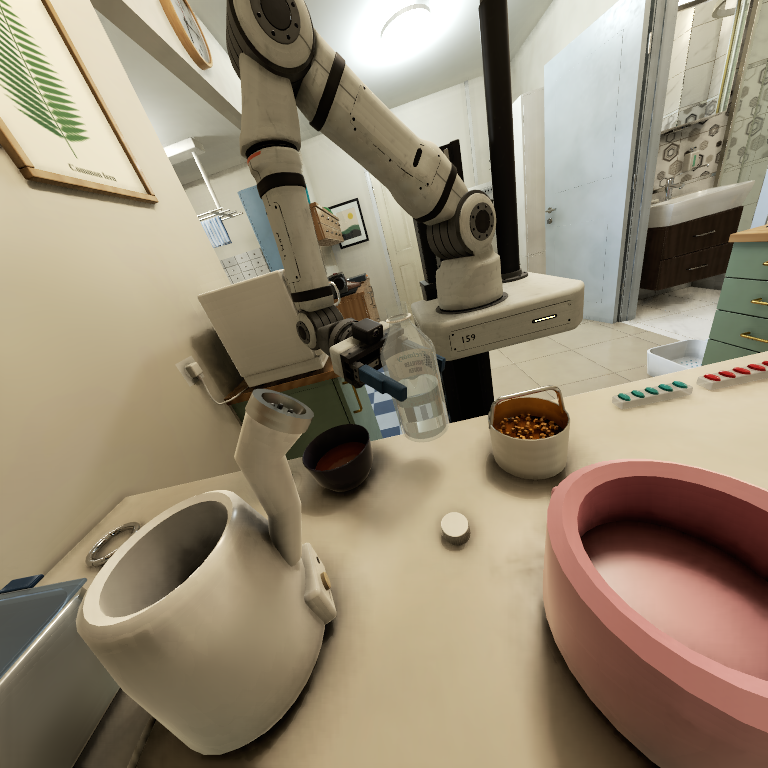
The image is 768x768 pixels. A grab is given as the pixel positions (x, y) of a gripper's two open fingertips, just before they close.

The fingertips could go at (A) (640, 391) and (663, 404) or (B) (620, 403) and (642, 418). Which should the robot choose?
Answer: A

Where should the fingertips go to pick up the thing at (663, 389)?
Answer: [[652, 384], [684, 404]]

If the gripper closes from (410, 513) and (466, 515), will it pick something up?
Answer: No

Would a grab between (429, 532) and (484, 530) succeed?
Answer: Yes

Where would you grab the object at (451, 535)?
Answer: [[433, 535], [478, 527]]

